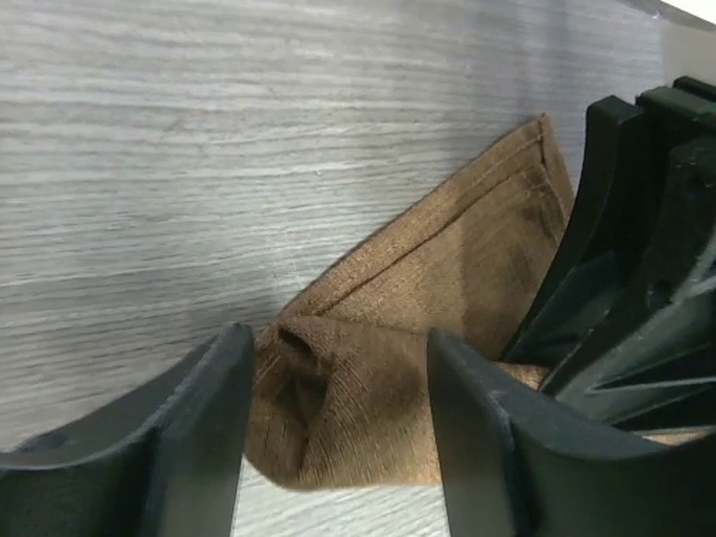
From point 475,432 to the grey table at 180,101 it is 12.1 centimeters.
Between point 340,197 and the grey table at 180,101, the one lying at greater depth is point 340,197.
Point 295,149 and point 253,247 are 3.5 centimeters apart.
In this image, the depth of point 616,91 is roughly 27.9 centimeters.
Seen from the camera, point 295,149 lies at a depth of 18.0 centimeters.
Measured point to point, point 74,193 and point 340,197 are 8.3 centimeters apart.
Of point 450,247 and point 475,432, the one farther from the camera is point 450,247.
